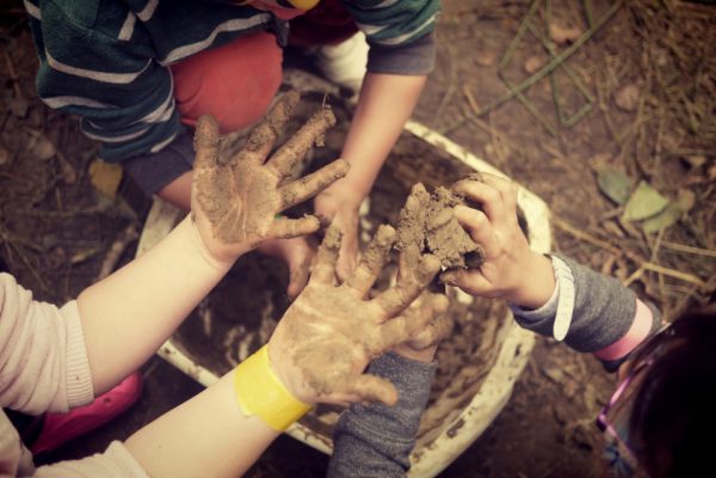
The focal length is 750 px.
I want to know how far the yellow wristband is from the camera.
480 mm
Actual length of the yellow wristband, please.
50 mm
Hey, how wide's the white basket?
328 mm
Not the pixel distance, the real one: how far is the yellow wristband at <265, 393> from the pink shoe at <87, 415>?
293 mm
Distance from camera: which is greater, the grey sleeve at <590, 311> or the pink shoe?
The pink shoe
teleop here, will the grey sleeve at <590, 311> fit between the pads at 100 mm open? (yes/no)
Yes
Find the depth of the white basket.
617 mm
